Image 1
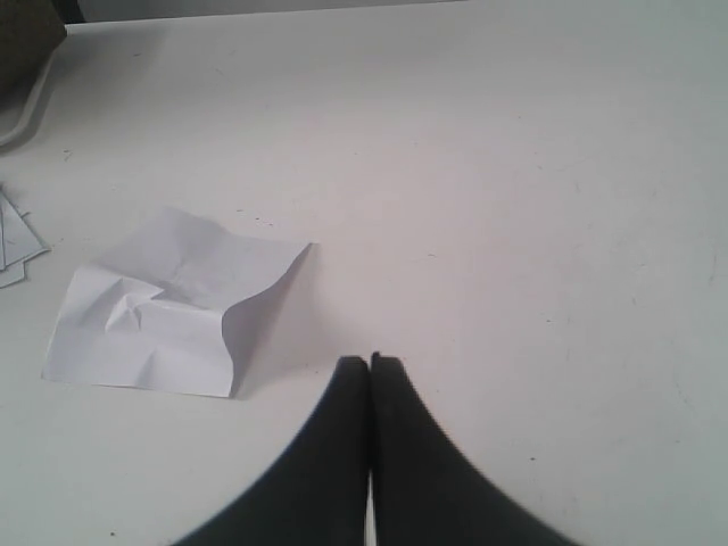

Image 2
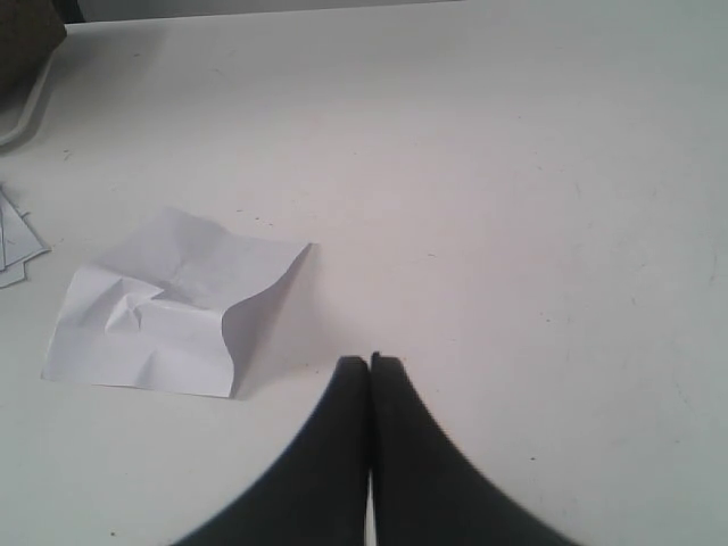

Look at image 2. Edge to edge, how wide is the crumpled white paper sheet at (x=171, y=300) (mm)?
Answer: 109mm
